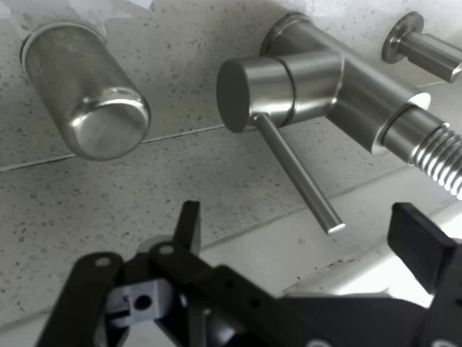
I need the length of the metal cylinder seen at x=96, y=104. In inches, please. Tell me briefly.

around 3.0 in

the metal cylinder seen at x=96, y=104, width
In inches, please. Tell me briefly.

That'd be about 1.5 in.

